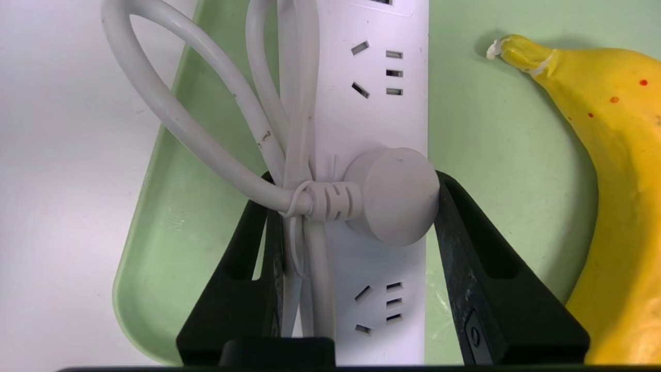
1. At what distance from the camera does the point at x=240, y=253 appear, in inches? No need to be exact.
4 inches or so.
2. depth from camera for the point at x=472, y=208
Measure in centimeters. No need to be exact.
Maybe 13 centimeters.
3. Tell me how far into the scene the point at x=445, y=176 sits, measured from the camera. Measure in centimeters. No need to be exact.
It's 15 centimeters away.
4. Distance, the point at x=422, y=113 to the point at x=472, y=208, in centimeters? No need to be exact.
Around 5 centimeters.
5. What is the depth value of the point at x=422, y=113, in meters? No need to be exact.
That's 0.15 meters.
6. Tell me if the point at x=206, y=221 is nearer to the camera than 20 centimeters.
Yes
